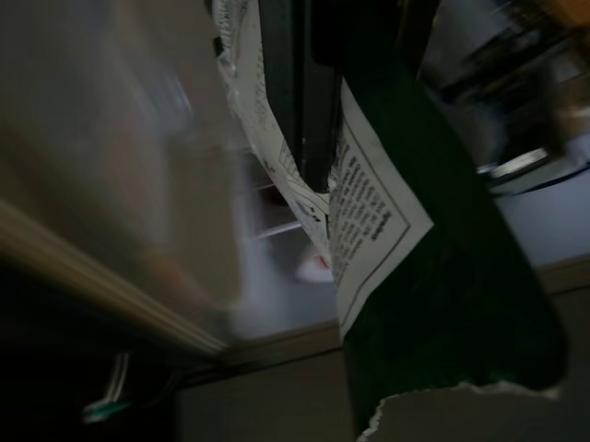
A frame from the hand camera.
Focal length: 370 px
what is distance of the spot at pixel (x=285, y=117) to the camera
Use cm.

Around 7.7 centimeters.

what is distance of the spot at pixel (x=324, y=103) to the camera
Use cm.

Around 6.9 centimeters.

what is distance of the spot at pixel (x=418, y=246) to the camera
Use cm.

Around 6.7 centimeters.

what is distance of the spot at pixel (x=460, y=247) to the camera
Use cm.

Around 6.4 centimeters.

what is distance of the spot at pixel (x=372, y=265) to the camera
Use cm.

Around 7.0 centimeters.

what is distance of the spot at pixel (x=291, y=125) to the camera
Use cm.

Around 7.7 centimeters.

